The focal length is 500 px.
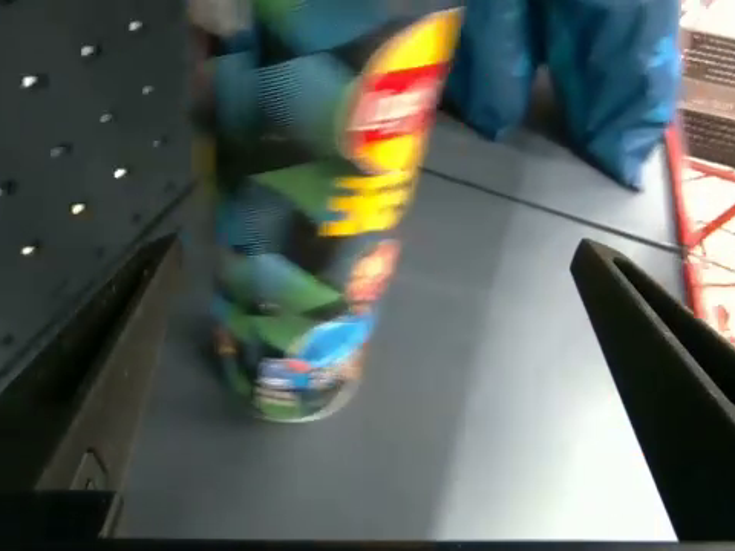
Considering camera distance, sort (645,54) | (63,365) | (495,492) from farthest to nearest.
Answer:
(645,54) > (495,492) > (63,365)

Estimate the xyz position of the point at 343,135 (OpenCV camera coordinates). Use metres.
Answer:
(-0.006, -0.035, 0.126)

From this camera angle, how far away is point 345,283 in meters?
0.168

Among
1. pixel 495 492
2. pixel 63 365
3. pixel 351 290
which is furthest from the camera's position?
pixel 495 492

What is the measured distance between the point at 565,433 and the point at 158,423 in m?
0.194

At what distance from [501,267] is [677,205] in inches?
7.76

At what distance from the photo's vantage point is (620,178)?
42.3cm

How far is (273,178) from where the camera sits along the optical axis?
0.136 m

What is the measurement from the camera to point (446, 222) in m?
0.347

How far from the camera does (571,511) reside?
0.225 meters

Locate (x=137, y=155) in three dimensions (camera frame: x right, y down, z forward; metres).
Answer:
(-0.095, -0.049, 0.200)

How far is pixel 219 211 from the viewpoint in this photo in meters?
0.154

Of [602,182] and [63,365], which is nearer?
[63,365]

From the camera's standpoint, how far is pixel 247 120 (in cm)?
12.5

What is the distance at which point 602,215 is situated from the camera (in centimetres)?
39.1

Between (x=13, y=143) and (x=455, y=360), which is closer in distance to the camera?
(x=13, y=143)

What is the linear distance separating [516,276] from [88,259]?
24.5 cm

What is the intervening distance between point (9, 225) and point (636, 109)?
42.0 centimetres

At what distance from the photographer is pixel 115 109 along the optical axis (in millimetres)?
180

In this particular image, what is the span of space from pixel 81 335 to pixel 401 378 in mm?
187

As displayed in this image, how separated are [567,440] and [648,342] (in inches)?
6.78

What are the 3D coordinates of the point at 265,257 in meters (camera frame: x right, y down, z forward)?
(-0.032, -0.006, 0.157)

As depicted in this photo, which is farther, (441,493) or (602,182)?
(602,182)
